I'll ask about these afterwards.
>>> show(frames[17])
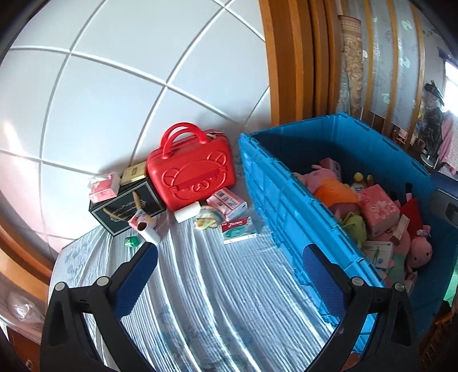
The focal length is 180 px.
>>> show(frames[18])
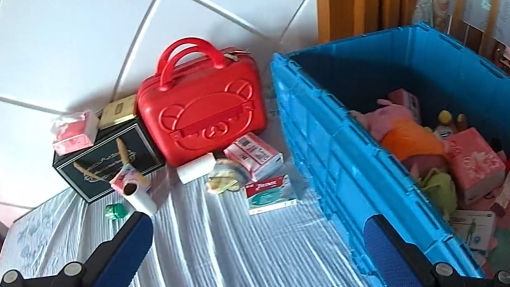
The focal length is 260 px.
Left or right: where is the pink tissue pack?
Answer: Left
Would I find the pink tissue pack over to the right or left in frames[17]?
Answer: Left
